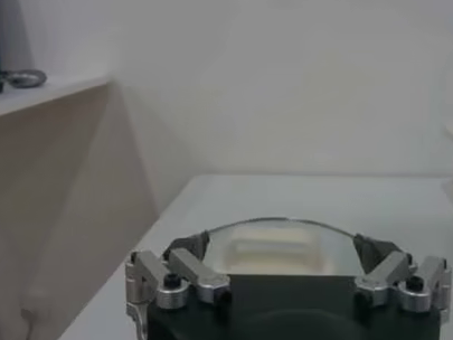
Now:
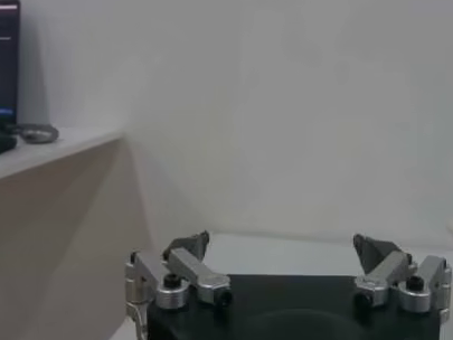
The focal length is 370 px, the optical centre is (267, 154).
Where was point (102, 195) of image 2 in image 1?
[96, 143]
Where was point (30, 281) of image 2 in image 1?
[32, 233]
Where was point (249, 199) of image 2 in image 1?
[245, 139]
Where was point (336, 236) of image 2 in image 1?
[332, 171]
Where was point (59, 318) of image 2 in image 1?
[65, 266]
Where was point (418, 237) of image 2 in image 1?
[413, 167]
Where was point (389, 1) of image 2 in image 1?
out of view
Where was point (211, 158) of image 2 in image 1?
[204, 98]
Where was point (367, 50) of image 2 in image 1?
out of view
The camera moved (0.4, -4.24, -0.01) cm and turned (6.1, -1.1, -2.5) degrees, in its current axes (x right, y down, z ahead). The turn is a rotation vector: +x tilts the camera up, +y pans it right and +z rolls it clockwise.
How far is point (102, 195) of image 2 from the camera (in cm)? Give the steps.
Match in image 1: (96, 143)
Lens distortion: small
Corrected for the turn = (96, 143) rotated by (-6.1, 1.1, 2.5) degrees = (104, 175)
Disparity in y = 175 - 195 = -20 px
Pixels from centre = 175 - 154 = 21 px
Depth = (focal length · move down - pixels from centre · move ahead) / disparity = (370 · (-4.24) - 21 · (-0.01)) / (-20) = (-1568.8 - (-0.21)) / (-20) = -1568.59 / (-20) = 78.4 cm
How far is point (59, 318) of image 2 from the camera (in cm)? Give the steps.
Match in image 1: (65, 266)
Lens distortion: small
Corrected for the turn = (65, 266) rotated by (-6.1, 1.1, 2.5) degrees = (61, 300)
Disparity in y = 300 - 318 = -18 px
Pixels from centre = 300 - 154 = 146 px
Depth = (focal length · move down - pixels from centre · move ahead) / disparity = (370 · (-4.24) - 146 · (-0.01)) / (-18) = (-1568.8 - (-1.46)) / (-18) = -1567.34 / (-18) = 87.1 cm
